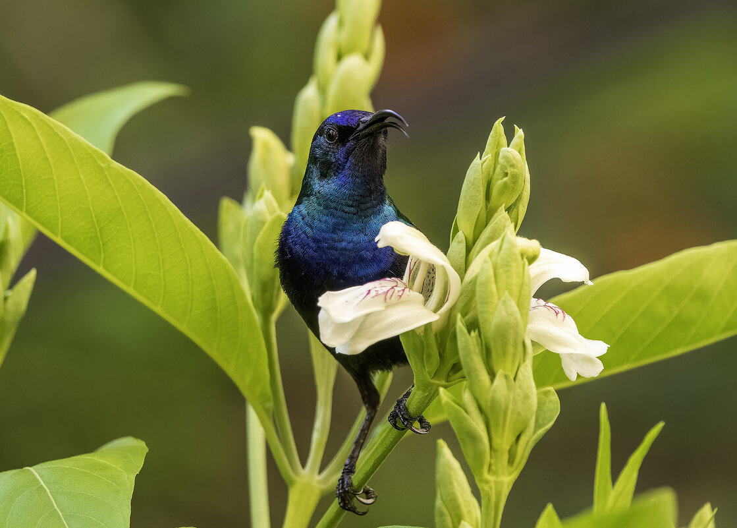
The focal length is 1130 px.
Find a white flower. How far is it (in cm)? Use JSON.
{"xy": [391, 296], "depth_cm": 25.9}
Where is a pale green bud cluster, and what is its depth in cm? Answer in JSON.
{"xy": [496, 362], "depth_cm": 24.6}
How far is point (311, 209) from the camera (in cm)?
36.8
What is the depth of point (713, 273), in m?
0.34
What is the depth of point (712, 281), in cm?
33.9
